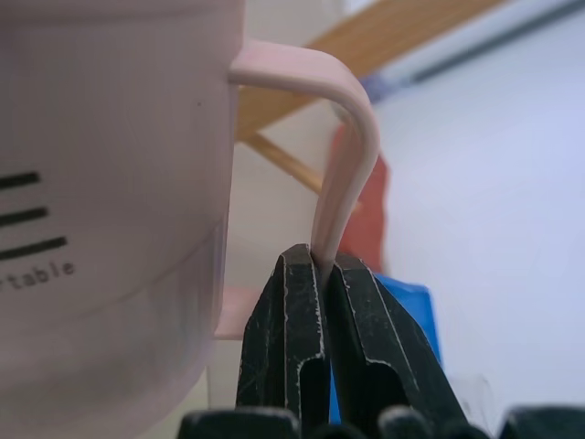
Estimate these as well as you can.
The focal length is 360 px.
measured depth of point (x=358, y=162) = 67 millimeters
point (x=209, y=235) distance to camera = 82 millimeters
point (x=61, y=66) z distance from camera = 65 millimeters
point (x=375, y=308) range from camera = 67 millimeters
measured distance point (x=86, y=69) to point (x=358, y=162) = 54 millimeters
